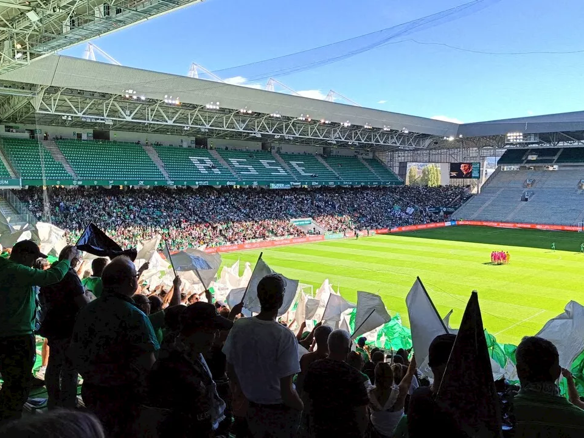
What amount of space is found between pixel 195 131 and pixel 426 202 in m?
29.1

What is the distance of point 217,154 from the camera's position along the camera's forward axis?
4716cm

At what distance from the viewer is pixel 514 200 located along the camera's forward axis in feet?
173

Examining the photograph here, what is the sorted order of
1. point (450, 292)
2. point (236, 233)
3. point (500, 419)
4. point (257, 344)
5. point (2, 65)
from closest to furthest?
1. point (500, 419)
2. point (257, 344)
3. point (2, 65)
4. point (450, 292)
5. point (236, 233)

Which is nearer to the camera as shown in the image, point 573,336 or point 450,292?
point 573,336

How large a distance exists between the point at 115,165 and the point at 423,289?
36842 millimetres

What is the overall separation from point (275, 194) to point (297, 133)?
6.93m

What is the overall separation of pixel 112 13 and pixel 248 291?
9.28 metres

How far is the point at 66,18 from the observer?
14086mm

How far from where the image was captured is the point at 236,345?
3.28 meters

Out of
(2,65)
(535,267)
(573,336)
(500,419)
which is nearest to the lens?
(500,419)

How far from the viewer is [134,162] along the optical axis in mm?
40279

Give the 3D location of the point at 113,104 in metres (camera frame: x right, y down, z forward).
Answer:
(-11.93, -7.67, 33.58)

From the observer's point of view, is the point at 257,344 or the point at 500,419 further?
the point at 257,344

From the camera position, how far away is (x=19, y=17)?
14314mm

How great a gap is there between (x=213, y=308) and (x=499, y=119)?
53831mm

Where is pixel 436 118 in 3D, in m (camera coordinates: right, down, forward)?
(14.85, -10.29, 48.87)

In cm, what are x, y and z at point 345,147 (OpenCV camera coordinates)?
(645, -862, 5818)

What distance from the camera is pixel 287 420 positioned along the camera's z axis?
3240 mm

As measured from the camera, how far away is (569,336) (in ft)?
20.9

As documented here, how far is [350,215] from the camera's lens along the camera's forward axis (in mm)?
48877

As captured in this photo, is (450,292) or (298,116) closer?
(450,292)

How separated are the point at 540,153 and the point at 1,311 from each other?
61.9 metres
